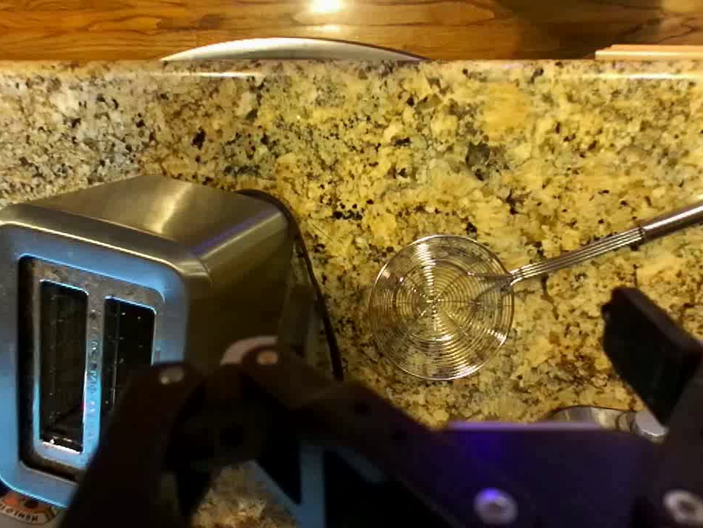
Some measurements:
The steel toaster at (236, 221) is how far from point (641, 196)? (Unit: millimeters) A rough figure will do.
approx 374 millimeters
Point (641, 196) and point (149, 235): which is further from the camera?
The more distant is point (641, 196).
need distance point (477, 190) to the granite counter at (551, 133)
(Unit: millimeters) A rough figure will do.
My estimate is 85 millimeters.
